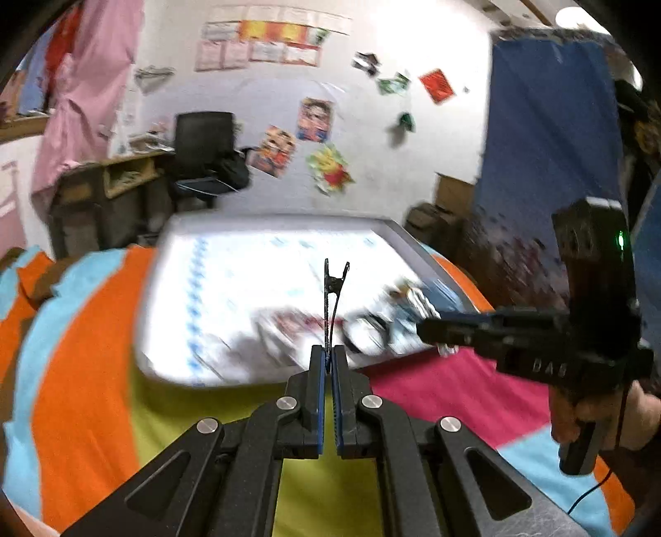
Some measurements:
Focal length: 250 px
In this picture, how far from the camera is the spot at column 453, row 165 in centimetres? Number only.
211.6
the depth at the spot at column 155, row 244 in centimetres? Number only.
160.7
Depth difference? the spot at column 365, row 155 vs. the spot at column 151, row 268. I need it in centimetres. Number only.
169.8
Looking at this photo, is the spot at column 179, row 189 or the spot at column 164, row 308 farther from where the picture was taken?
spot at column 179, row 189
